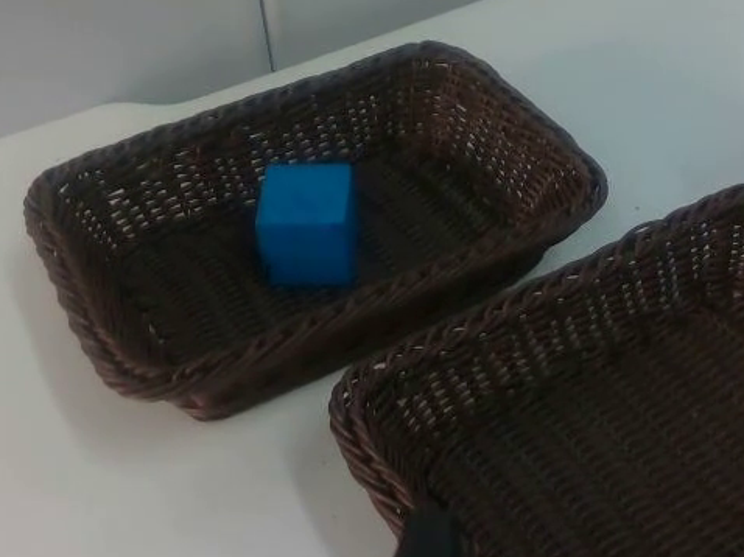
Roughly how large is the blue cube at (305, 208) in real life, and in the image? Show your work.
Real size ≈ 7.0 cm
Endpoints: (304, 163), (308, 286)
Size in pixels = √((308 − 304)² + (286 − 163)²) = 123 px
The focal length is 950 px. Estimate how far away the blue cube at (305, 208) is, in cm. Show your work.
Distance = focal length × real size ÷ size in pixels = 950 × 7.0 ÷ 123 = 54.1 cm
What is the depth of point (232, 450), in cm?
50.0
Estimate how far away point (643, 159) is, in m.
0.652
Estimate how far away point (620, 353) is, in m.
0.519
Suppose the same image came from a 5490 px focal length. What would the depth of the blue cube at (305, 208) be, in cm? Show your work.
Distance = focal length × real size ÷ size in pixels = 5490 × 7.0 ÷ 123 = 312.4 cm
